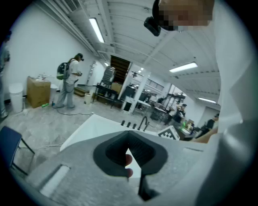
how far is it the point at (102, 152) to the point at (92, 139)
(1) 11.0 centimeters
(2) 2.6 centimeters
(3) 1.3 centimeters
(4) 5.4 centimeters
2
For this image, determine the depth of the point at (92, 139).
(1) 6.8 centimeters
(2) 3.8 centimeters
1
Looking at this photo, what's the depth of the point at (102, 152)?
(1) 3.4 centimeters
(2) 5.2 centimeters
2
